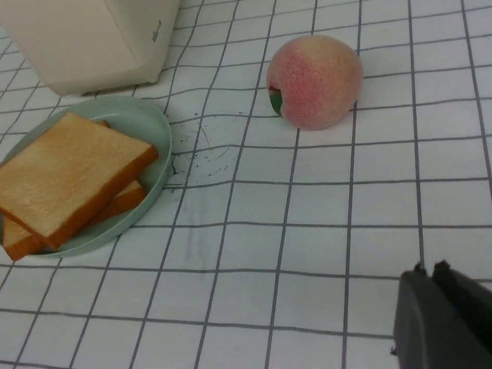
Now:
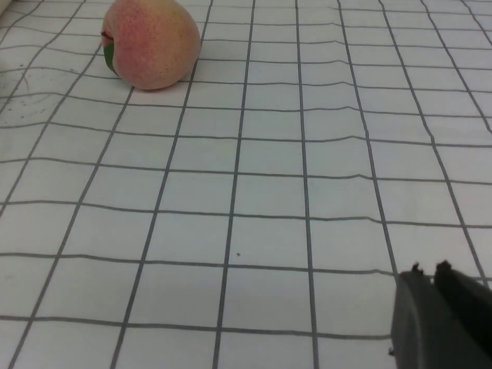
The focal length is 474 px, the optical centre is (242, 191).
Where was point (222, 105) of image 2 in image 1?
[393, 138]
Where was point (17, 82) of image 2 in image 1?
[196, 133]
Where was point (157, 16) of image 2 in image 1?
[321, 68]
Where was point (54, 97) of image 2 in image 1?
[232, 150]
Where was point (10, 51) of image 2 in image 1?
[182, 96]
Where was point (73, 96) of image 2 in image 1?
[247, 146]
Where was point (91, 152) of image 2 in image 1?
[276, 210]
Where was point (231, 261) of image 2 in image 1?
hidden
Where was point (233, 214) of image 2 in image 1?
hidden
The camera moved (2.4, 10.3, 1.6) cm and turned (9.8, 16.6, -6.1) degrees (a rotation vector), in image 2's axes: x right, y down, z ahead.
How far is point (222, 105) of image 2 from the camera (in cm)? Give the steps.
Match in image 1: (393, 138)
Lens distortion: small
With the camera's turn undone = (393, 138) rotated by (-9.8, -16.6, 6.1) degrees = (251, 229)
Shift in y = 229 - 105 = 124 px
Pixels from centre = 229 - 191 = 38 px
Depth = (focal length · move down - pixels from centre · move ahead) / shift = (474 · 10.3 - 38 · 1.6) / 124 = (4882.2 - 60.8) / 124 = 4821.4 / 124 = 38.9 cm
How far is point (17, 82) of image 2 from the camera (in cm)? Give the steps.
Match in image 1: (196, 133)
Lens distortion: small
With the camera's turn undone = (196, 133) rotated by (-9.8, -16.6, 6.1) degrees = (53, 201)
Shift in y = 201 - 82 = 119 px
Pixels from centre = 201 - 191 = 10 px
Depth = (focal length · move down - pixels from centre · move ahead) / shift = (474 · 10.3 - 10 · 1.6) / 119 = (4882.2 - 16) / 119 = 4866.2 / 119 = 40.9 cm
